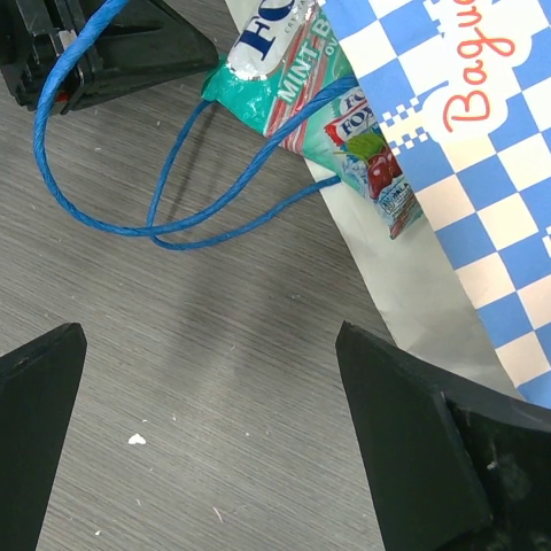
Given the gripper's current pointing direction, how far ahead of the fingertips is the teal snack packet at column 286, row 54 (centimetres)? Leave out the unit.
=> 16.3
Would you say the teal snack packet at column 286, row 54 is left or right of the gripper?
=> right
